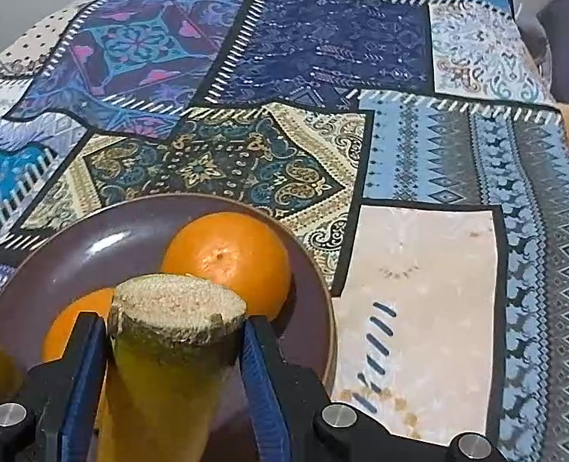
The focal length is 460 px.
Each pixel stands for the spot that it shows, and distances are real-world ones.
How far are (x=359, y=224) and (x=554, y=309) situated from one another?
0.444 ft

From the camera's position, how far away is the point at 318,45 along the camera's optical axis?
42.5cm

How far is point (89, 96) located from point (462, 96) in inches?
13.58

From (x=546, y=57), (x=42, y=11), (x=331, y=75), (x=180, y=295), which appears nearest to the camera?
(x=180, y=295)

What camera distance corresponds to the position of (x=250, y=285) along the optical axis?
0.208 m

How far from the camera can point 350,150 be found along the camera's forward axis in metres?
0.345

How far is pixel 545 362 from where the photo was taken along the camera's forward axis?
21.1 centimetres

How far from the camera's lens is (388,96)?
0.382m

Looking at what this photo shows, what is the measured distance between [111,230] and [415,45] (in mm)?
334

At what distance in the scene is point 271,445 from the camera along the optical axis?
8.2 centimetres

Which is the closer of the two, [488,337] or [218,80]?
[488,337]

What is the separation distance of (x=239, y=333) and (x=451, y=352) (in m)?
0.152

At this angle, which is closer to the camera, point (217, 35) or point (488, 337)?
point (488, 337)

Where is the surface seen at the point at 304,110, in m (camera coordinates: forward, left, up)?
(0.380, -0.019, 0.100)

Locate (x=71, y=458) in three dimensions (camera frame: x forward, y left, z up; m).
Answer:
(0.068, 0.035, -0.041)

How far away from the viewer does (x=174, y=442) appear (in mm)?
118

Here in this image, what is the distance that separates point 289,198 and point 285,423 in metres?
0.241

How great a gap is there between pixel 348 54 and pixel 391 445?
0.398m

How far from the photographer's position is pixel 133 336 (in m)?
0.103

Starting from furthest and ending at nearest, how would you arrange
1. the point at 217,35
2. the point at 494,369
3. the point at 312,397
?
1. the point at 217,35
2. the point at 494,369
3. the point at 312,397

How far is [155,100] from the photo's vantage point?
41.3cm

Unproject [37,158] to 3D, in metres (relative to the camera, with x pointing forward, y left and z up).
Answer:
(0.339, 0.201, 0.061)

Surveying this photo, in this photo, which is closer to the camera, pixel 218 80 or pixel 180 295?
pixel 180 295
